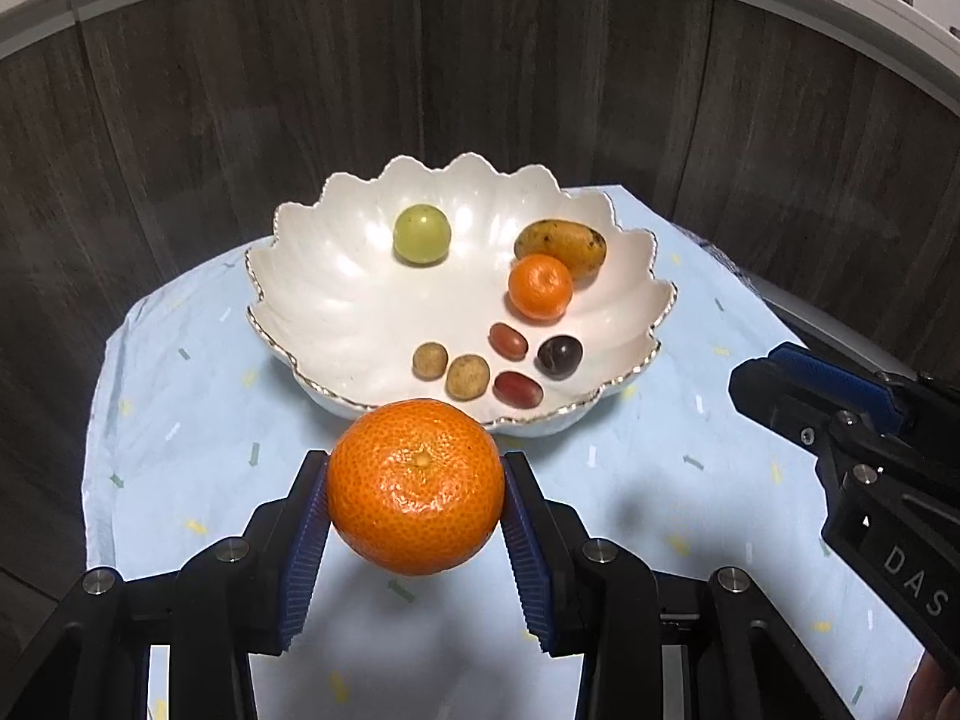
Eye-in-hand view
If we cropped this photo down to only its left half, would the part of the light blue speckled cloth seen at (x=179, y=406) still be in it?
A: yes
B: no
A: yes
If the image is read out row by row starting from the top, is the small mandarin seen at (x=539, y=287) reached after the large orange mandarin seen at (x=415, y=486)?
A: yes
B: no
B: no
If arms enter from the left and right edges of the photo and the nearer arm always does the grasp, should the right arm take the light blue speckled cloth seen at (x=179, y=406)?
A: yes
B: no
B: no
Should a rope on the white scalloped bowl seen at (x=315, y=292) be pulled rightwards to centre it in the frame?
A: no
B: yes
B: yes
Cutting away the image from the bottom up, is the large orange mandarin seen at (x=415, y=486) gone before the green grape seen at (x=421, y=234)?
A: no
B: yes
B: yes
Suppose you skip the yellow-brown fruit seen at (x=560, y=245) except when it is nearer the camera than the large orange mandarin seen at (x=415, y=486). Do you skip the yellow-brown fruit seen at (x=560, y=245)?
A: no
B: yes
B: yes
